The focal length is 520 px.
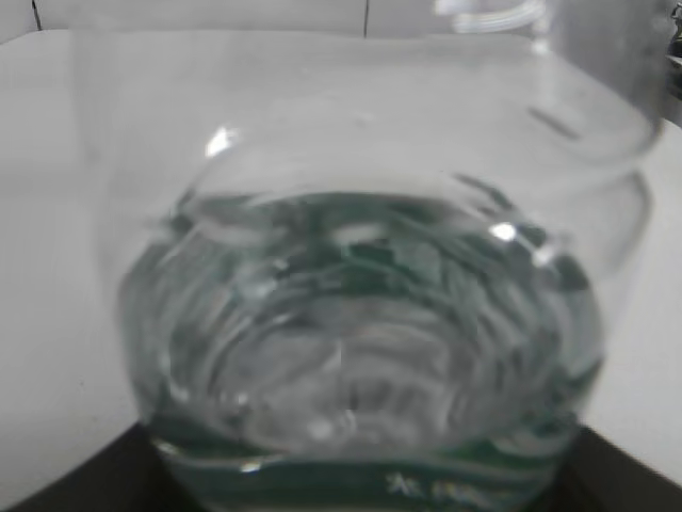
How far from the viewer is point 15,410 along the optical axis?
0.165 m

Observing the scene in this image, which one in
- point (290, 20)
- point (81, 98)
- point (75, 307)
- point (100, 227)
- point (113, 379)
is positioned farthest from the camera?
point (290, 20)

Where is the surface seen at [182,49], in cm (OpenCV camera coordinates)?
(-17.9, -21.3, 59.6)

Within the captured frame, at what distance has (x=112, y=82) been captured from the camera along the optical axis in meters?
0.481

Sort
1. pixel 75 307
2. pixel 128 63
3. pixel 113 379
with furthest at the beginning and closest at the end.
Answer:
pixel 128 63, pixel 75 307, pixel 113 379

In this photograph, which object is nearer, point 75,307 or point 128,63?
point 75,307

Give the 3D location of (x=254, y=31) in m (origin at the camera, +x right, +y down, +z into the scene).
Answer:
(-0.111, -0.264, 0.674)

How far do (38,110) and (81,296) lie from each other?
0.254m

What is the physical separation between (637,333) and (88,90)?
0.447 meters

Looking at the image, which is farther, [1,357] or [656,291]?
[656,291]

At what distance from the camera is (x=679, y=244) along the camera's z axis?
9.89 inches

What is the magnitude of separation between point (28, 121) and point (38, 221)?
0.524 ft

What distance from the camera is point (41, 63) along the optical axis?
1.685 ft

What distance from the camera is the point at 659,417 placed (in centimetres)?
16.5

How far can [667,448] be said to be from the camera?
0.154 meters

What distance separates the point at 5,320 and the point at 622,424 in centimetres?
21.8

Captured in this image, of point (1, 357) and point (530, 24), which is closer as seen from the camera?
point (1, 357)

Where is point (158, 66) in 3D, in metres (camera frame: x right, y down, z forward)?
(-0.184, -0.173, 0.533)

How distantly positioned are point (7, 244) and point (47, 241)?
17 mm

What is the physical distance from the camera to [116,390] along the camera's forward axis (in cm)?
17.1

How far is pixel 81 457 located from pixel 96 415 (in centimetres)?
1.4

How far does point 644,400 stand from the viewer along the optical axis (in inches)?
6.72

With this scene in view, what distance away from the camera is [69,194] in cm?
28.5
